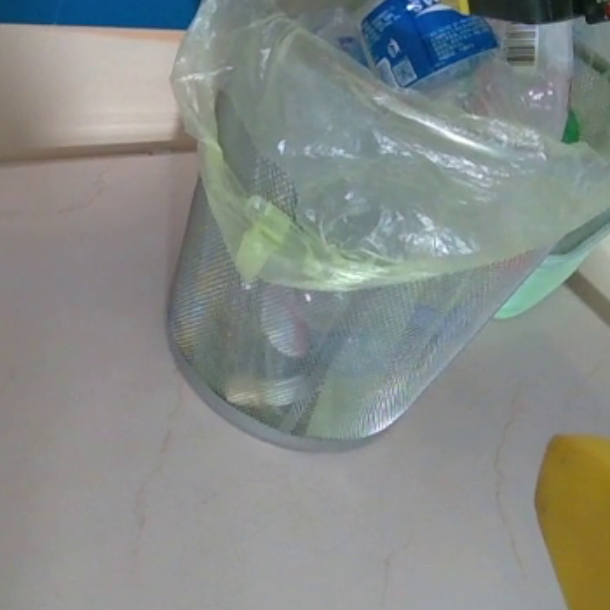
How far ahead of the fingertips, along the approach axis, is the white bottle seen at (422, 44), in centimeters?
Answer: approximately 28.0 centimeters
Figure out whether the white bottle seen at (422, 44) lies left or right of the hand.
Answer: right
